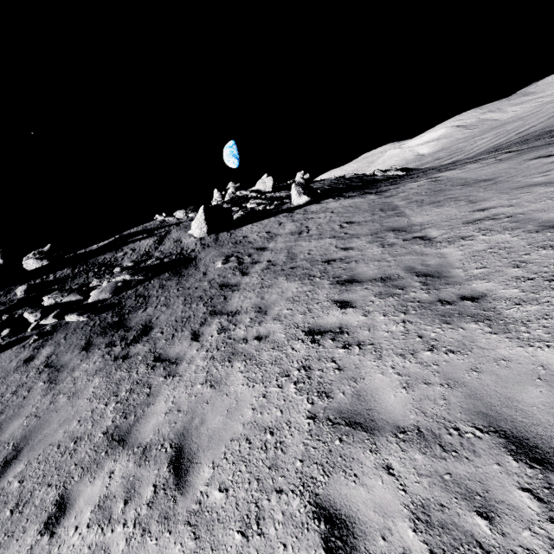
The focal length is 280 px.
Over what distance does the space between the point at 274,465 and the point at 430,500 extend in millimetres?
1663

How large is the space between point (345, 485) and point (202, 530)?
5.32ft

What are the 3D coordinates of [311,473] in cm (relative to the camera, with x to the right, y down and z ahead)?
(38, 218, 306)

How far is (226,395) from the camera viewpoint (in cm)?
490

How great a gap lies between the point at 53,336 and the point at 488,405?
499 inches

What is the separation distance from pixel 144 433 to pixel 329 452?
342cm

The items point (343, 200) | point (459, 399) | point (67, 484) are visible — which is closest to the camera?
point (459, 399)

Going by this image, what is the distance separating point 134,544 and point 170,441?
1308 millimetres

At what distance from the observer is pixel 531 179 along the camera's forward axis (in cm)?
923

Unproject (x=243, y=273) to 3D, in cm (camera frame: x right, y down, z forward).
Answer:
(-137, -16, 1141)

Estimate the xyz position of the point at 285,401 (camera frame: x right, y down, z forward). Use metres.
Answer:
(0.13, 1.89, 4.22)

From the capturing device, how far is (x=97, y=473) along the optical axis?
4.41 m

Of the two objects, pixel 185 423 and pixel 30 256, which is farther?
pixel 30 256

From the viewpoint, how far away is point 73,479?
176 inches

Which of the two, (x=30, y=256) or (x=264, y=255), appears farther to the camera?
(x=30, y=256)

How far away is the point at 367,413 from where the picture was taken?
137 inches

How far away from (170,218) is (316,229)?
1638cm

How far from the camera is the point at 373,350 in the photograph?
448 cm

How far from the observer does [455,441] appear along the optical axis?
9.19 ft

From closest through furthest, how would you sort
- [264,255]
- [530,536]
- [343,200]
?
[530,536], [264,255], [343,200]

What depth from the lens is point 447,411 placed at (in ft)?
10.2

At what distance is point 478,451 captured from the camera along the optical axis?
265 cm

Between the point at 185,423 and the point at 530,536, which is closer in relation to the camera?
the point at 530,536
